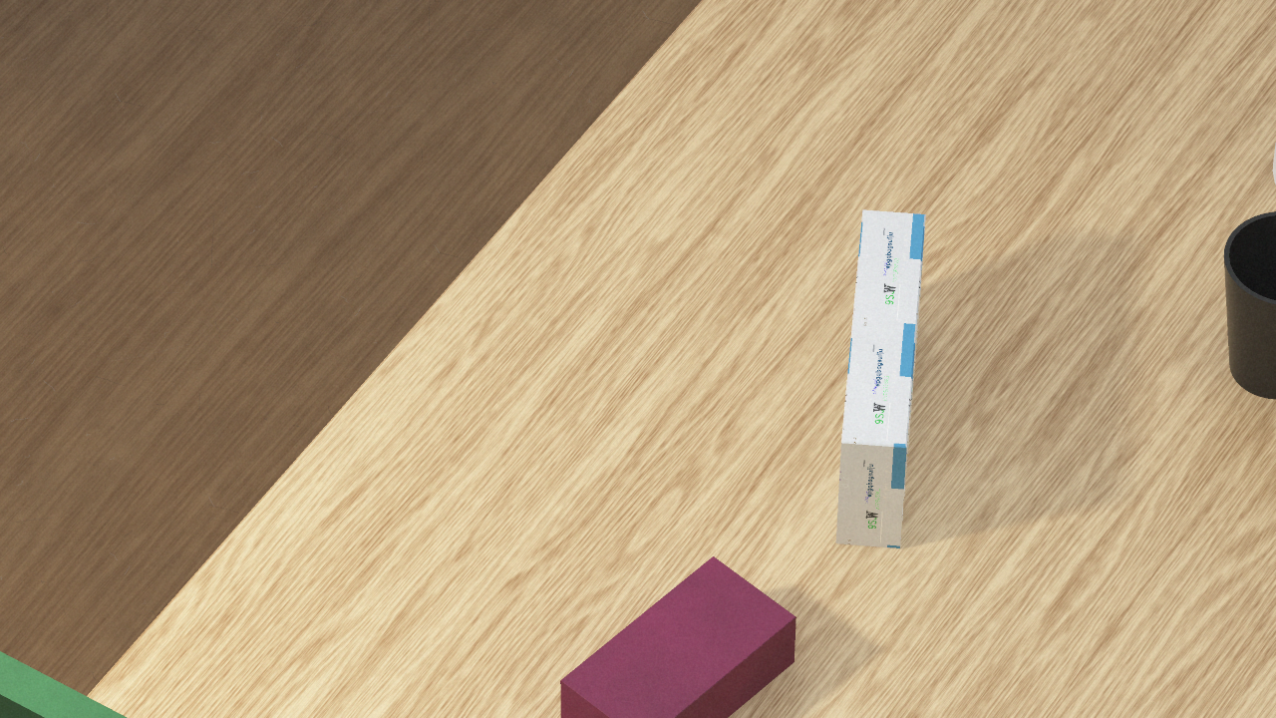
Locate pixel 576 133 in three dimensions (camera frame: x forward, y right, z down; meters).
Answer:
(4.410, -0.047, -0.174)

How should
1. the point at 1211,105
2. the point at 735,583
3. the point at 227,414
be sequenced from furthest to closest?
the point at 227,414 → the point at 1211,105 → the point at 735,583

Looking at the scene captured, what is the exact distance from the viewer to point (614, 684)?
307.7cm

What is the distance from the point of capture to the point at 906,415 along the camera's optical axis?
3.14 metres

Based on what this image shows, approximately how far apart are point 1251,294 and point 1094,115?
25.5 centimetres

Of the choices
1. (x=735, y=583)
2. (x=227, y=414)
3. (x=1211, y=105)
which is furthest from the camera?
(x=227, y=414)

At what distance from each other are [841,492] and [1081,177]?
0.32m

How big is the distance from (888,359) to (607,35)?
4.413 ft

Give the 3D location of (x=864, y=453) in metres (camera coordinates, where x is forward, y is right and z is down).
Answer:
(3.135, 0.125, 0.052)

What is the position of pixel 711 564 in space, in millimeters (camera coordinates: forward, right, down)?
(3133, 40, 113)

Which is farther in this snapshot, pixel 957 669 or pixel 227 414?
pixel 227 414

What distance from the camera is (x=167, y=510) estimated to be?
163.60 inches

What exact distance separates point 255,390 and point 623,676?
1.19 metres

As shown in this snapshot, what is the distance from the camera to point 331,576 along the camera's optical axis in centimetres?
317.7

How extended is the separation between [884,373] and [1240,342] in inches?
8.71

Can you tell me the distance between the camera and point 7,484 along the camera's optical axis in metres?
4.17

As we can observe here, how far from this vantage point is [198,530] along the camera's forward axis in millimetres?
4143

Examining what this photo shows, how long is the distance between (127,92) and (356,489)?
1.27m

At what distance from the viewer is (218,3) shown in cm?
450.1

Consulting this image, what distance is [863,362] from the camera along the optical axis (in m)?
3.17

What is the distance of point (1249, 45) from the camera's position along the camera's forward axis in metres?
3.46

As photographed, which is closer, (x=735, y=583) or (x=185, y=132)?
(x=735, y=583)

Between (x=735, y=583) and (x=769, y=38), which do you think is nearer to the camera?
(x=735, y=583)
